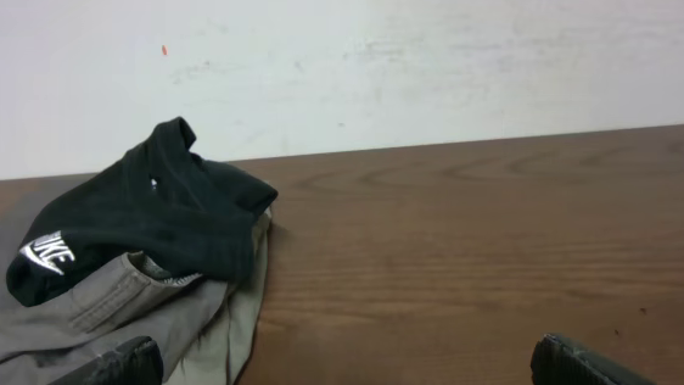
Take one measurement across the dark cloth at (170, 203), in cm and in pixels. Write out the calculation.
Real span ≈ 18.4 cm
Edge pixels: (36, 220), (275, 191)
Span in the image = sqrt((275 - 36)^2 + (220 - 191)^2) = 241 px
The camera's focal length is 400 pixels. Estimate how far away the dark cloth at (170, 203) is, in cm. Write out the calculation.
Distance from the camera = focal length * real span / span in the image = 400 * 18.4 / 241 = 30.5 cm
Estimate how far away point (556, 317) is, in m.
0.315
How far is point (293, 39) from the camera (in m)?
0.530
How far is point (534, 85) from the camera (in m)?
0.584
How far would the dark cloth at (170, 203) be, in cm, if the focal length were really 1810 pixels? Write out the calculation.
Distance from the camera = focal length * real span / span in the image = 1810 * 18.4 / 241 = 138.2 cm
